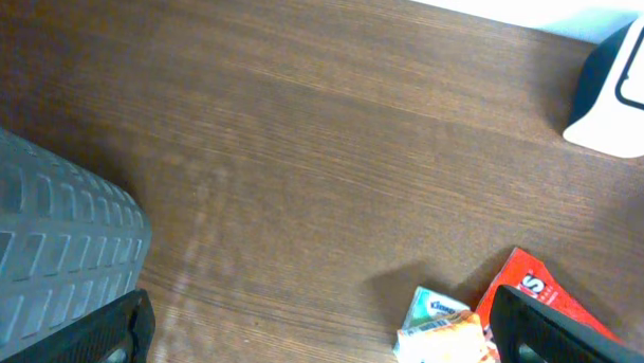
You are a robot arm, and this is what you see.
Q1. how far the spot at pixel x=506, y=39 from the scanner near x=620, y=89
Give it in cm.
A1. 14 cm

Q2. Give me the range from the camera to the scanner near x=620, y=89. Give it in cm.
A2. 35 cm

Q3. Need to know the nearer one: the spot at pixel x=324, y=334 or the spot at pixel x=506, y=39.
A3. the spot at pixel x=324, y=334

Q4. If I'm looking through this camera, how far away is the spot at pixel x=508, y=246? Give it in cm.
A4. 38 cm

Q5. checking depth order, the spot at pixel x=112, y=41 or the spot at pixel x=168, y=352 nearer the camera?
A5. the spot at pixel x=168, y=352

